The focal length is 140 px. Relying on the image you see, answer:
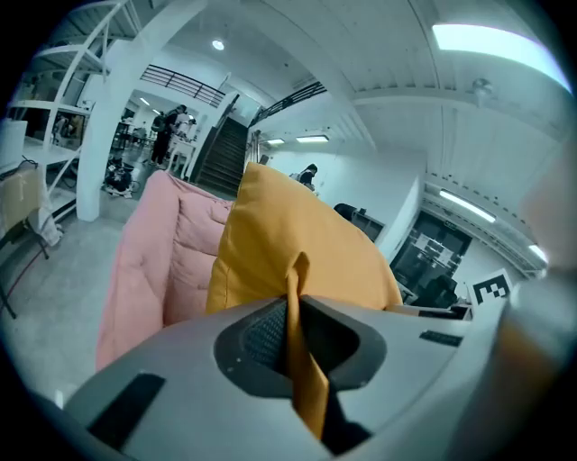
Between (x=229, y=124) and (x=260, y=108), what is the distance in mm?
2616

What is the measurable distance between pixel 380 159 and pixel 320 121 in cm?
160.1

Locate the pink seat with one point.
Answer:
(158, 262)

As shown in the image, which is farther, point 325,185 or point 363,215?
point 325,185

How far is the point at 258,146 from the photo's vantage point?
3.854 m

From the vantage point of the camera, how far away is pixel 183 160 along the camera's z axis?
8.225 feet

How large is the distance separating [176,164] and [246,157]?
2.285m

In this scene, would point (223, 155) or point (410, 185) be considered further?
point (223, 155)

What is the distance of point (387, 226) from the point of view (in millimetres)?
1989

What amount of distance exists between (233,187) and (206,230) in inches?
130.59

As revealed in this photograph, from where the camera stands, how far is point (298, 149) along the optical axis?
4131 mm

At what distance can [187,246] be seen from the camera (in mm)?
418

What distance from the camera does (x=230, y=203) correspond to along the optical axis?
54.6 centimetres

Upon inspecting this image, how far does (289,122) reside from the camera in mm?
3191

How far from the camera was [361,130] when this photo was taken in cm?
220.4

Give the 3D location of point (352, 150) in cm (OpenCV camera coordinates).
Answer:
(145.4, -182.2, 272.5)

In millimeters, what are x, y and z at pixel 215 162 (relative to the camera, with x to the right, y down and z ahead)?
(-2040, -1841, 3239)

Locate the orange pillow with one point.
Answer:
(298, 243)

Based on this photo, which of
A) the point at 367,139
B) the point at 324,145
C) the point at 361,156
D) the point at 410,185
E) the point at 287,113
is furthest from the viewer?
the point at 324,145
